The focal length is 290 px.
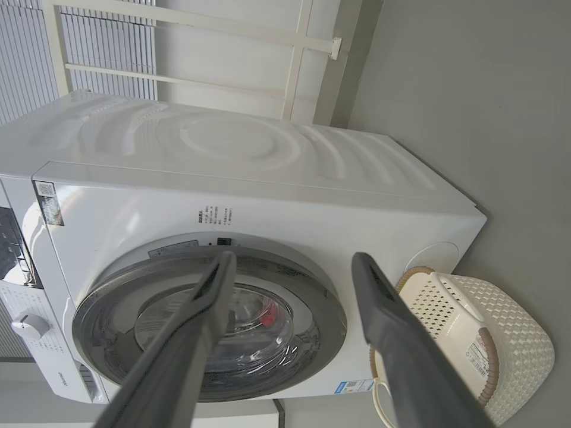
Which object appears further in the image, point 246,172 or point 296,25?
point 296,25

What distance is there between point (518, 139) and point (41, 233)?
0.740 metres

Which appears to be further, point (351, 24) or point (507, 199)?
point (351, 24)

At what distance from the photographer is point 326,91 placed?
3.641 ft

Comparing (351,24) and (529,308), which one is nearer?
(529,308)

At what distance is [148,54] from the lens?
3.321ft

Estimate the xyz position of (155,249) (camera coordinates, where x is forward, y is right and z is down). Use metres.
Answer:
(0.411, -0.184, 0.051)

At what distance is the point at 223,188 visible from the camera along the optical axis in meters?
0.412

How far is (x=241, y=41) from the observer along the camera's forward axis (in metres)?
1.031

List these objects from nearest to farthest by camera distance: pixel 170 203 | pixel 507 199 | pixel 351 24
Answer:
pixel 170 203
pixel 507 199
pixel 351 24

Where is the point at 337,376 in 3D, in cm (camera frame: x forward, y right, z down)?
(71.1, 12.9, 40.1)

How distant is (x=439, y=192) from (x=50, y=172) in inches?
24.64

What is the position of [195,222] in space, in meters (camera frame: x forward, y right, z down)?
(0.414, -0.127, 0.013)

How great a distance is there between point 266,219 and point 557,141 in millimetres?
437

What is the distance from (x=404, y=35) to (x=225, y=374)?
0.978 metres

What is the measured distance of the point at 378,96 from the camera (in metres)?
0.919

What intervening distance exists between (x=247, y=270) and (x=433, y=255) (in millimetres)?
337

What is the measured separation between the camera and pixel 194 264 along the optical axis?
39.4 centimetres

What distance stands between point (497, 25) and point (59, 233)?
31.73 inches

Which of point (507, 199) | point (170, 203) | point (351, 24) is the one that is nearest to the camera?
point (170, 203)

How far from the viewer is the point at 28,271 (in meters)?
0.422

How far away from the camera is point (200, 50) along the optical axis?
102.8cm

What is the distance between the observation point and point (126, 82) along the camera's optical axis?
1058mm
